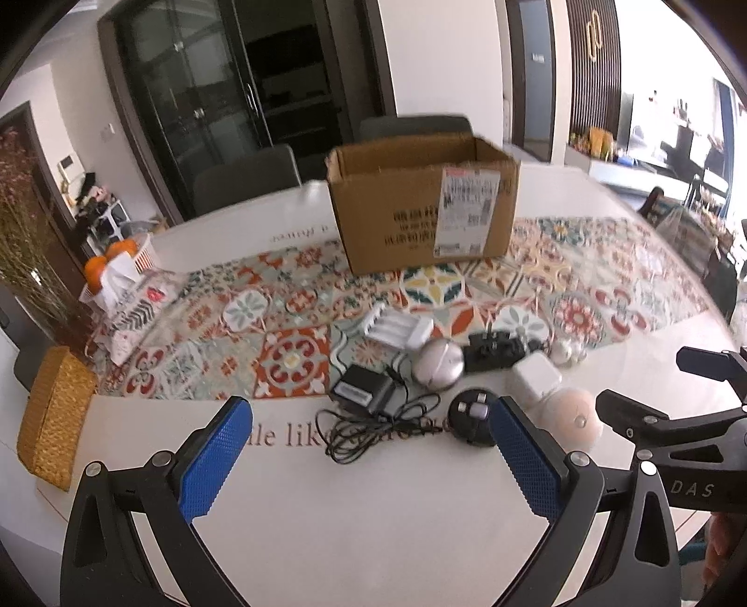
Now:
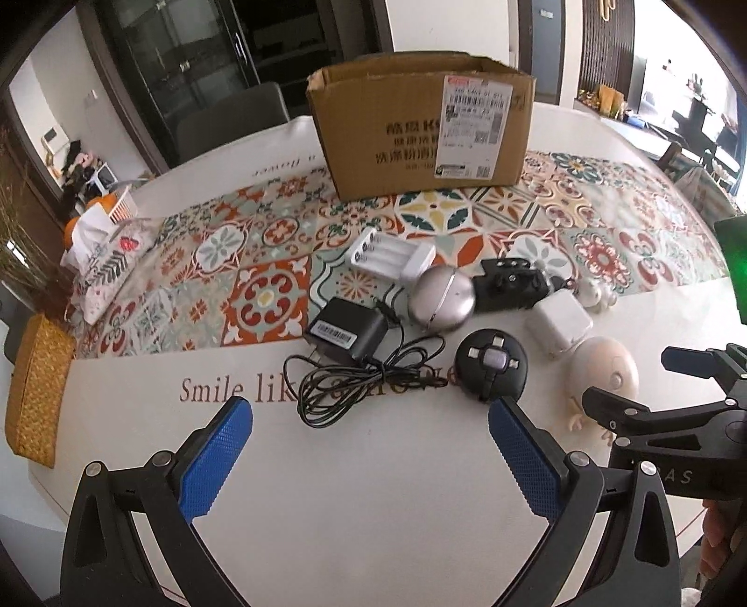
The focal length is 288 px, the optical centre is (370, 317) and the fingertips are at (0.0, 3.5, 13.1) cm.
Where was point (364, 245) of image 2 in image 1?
[375, 318]
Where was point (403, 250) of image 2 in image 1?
[407, 323]
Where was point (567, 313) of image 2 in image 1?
[540, 372]
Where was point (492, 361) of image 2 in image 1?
[477, 413]
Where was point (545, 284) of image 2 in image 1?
[522, 349]
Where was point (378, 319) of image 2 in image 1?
[388, 381]
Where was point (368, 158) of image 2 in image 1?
[378, 241]
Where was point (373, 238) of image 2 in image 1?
[382, 312]
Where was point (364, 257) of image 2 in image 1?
[375, 329]
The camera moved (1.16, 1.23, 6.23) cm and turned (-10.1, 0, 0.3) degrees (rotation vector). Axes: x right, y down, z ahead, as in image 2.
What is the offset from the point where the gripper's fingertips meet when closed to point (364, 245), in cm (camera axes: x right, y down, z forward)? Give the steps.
Same point in image 1: (375, 318)
Lens distortion: too large to triangulate
Depth by eye ≈ 28.0 cm
Right of the camera ≈ -0.5 cm
Down from the camera ≈ -7.2 cm
Offset = (right, down, depth) - fingertips = (-0.5, -7.2, 28.0) - (0.0, 3.5, 13.1) = (-0.5, -10.7, 14.9) cm
Between the fingers? no
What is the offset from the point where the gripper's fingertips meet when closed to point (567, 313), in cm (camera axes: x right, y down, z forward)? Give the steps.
Same point in image 1: (540, 372)
Lens distortion: too large to triangulate
Depth by eye ≈ 18.8 cm
Right of the camera ≈ 15.6 cm
Down from the camera ≈ -0.3 cm
Offset = (right, down, depth) - fingertips = (15.6, -0.3, 18.8) - (0.0, 3.5, 13.1) = (15.6, -3.8, 5.7) cm
Between the fingers? no
